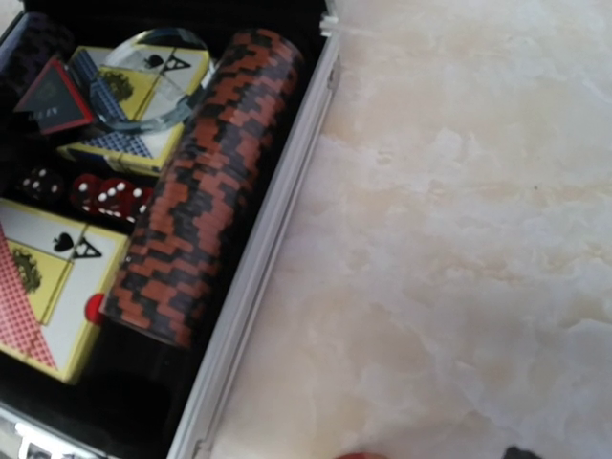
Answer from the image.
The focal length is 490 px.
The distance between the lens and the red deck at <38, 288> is 19.0 cm.
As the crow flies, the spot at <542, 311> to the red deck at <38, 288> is 21.0 cm.
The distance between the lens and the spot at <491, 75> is 23.7 cm.
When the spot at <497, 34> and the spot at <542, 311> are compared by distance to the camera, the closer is the spot at <542, 311>.
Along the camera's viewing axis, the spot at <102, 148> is 21.6 cm out.
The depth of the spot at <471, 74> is 23.9 cm.
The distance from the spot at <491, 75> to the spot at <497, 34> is 3.1 cm.
